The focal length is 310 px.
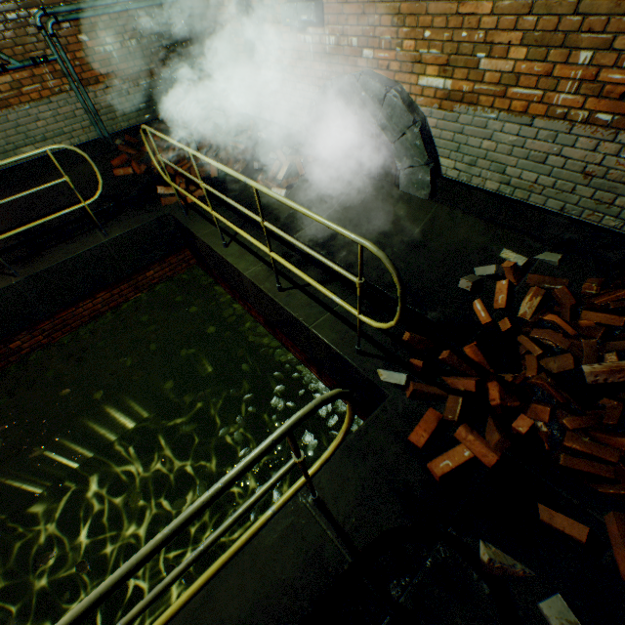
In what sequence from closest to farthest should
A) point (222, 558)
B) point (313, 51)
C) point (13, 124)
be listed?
point (222, 558) → point (313, 51) → point (13, 124)

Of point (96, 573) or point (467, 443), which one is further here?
point (96, 573)

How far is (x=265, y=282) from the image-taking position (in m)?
3.81

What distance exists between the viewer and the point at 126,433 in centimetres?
720

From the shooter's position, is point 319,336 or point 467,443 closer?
point 467,443

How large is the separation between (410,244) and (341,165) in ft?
6.05

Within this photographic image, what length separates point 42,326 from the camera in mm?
4906

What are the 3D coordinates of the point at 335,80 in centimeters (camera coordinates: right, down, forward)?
(28, -287, 387)

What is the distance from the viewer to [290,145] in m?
5.38

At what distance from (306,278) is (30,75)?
5.95 metres

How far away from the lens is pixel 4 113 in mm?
4984

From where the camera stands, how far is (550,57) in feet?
8.13

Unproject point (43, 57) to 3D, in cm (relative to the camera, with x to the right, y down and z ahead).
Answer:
(-422, -401, 491)

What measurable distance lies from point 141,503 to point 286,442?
3.39m

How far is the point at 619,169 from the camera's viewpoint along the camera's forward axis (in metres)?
2.54

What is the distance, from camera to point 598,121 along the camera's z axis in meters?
2.48

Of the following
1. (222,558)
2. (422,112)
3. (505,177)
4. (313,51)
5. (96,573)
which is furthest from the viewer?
(96,573)

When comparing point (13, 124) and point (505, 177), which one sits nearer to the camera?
point (505, 177)

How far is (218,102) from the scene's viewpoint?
19.7 ft

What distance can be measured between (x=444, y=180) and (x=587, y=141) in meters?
1.29

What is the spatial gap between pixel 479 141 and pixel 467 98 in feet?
1.37

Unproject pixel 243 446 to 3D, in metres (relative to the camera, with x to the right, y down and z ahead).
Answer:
(-1.63, 3.18, 7.41)

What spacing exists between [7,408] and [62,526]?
10.2ft
